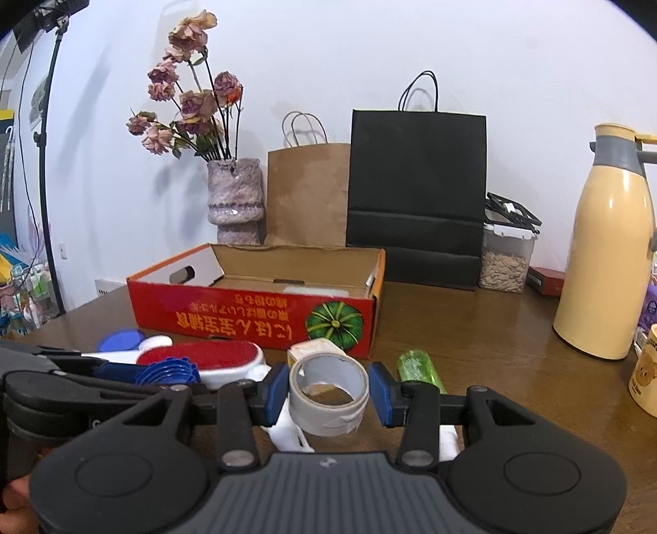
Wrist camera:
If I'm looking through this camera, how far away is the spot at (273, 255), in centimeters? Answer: 54.0 centimeters.
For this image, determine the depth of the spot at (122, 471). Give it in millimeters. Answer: 43 millimeters.
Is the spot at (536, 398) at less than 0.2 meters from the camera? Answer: No.
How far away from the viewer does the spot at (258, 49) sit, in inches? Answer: 22.9 inches.
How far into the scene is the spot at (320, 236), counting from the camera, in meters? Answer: 0.624 meters.
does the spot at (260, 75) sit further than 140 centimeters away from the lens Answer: No.
